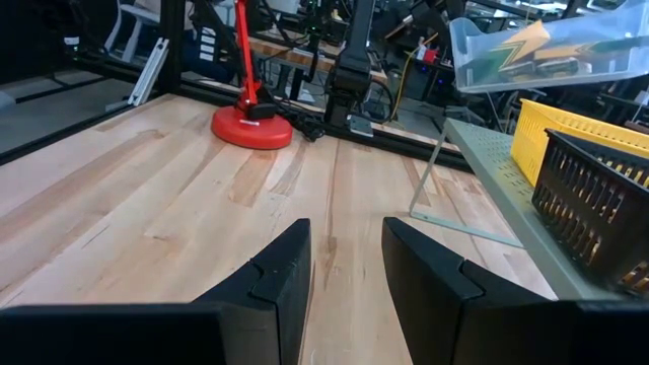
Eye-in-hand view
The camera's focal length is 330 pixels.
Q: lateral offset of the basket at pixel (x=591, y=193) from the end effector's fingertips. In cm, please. 13.0cm to the right
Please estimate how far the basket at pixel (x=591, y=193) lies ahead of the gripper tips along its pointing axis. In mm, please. 62mm
